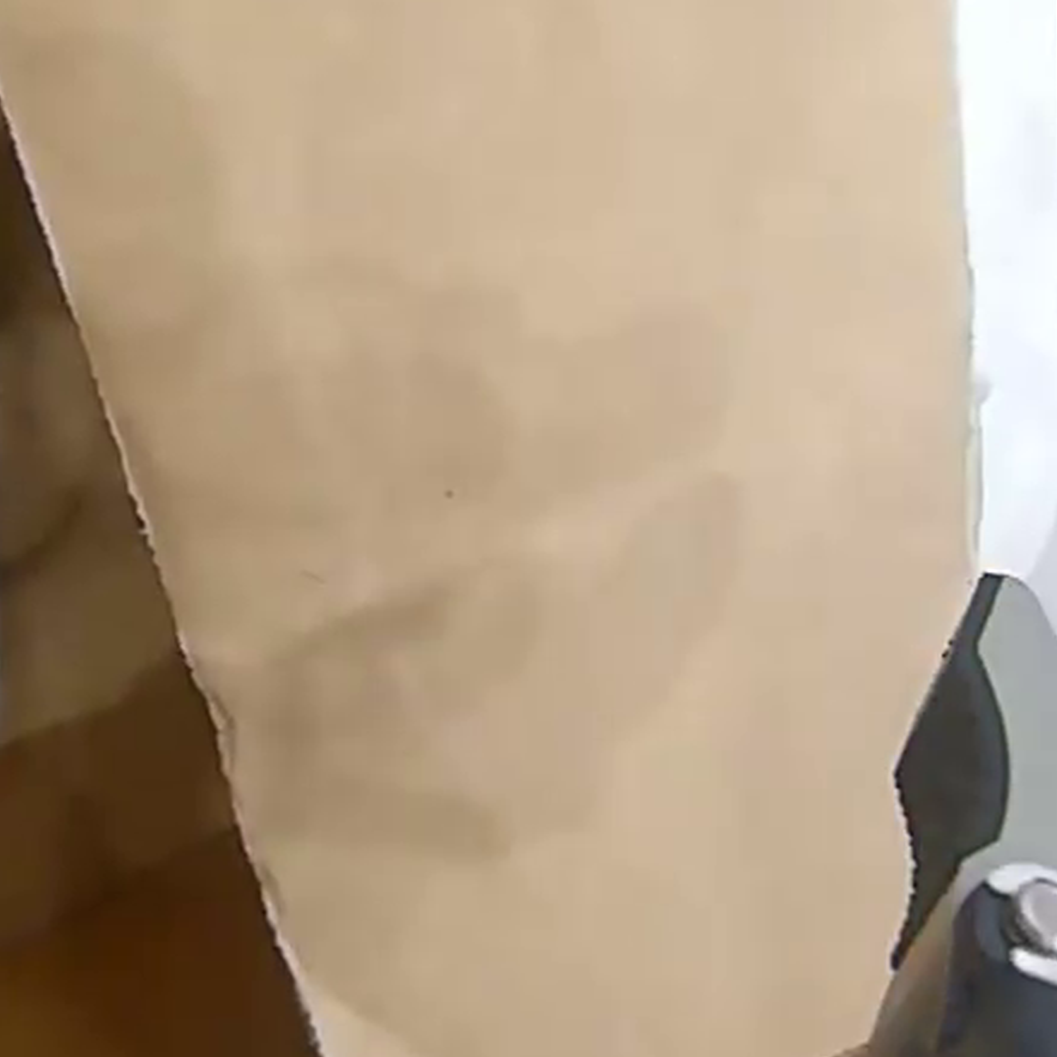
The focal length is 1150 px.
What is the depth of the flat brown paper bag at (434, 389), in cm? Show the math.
Real size: about 12.3 cm
Opposite edges: (133, 487), (961, 219)
Size in the image = sqrt((961 - 133)^2 + (487 - 219)^2) = 870 px
Distance = focal length * real size / size in the image = 1150 * 12.3 / 870 = 16.3 cm
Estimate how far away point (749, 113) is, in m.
0.150
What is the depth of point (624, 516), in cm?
16.6
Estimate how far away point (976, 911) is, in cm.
8.4
